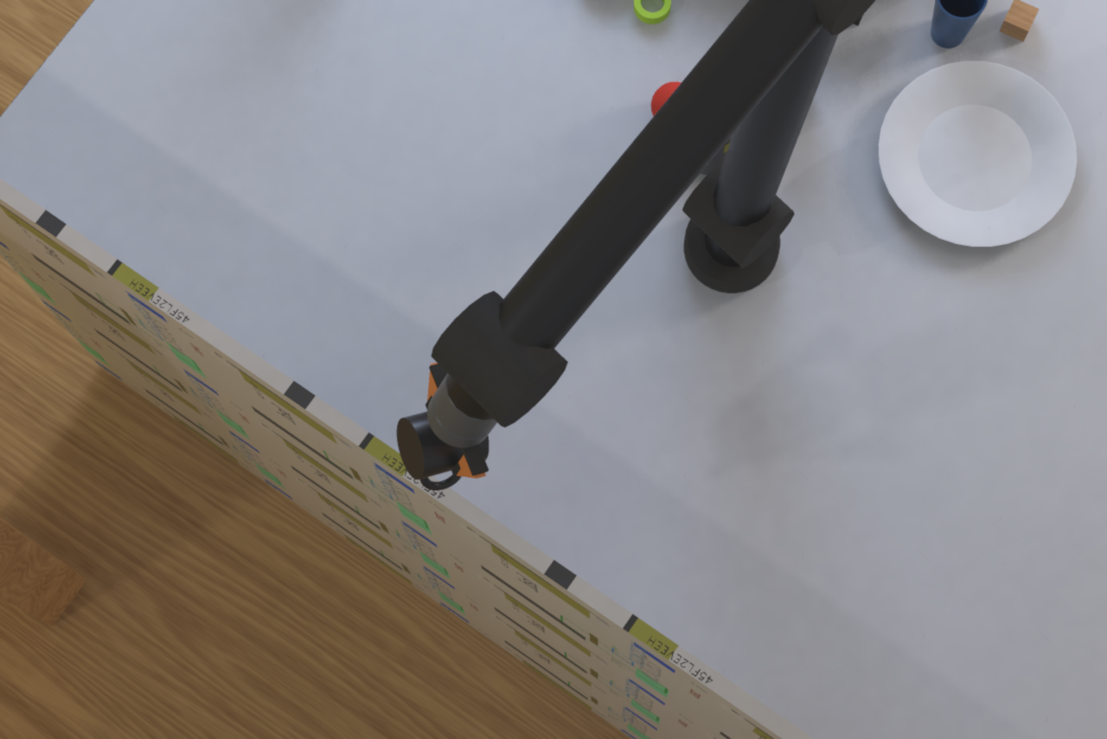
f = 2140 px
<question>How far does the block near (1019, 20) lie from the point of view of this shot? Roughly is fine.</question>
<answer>about 278 cm</answer>
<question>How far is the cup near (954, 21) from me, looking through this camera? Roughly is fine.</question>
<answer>about 271 cm</answer>
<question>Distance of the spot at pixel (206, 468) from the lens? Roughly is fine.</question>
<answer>about 366 cm</answer>
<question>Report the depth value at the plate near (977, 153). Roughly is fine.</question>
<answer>about 277 cm</answer>
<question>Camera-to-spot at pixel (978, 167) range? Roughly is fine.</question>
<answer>about 276 cm</answer>
